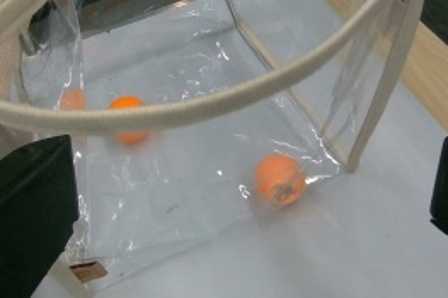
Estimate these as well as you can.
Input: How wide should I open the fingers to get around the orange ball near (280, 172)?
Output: approx. 4.1 cm
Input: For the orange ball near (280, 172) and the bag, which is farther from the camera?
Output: the bag
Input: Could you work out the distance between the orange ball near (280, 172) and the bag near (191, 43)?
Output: approx. 17.6 cm
